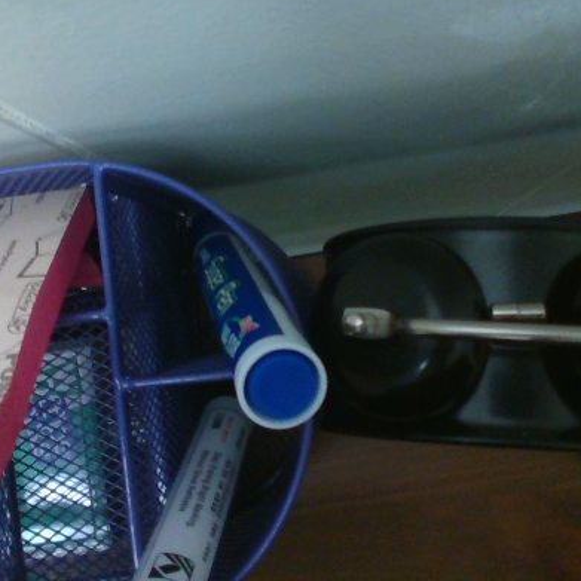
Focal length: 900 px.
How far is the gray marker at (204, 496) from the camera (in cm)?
21.0
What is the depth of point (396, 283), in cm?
18.7
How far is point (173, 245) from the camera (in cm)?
25.3
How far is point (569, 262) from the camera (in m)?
0.19
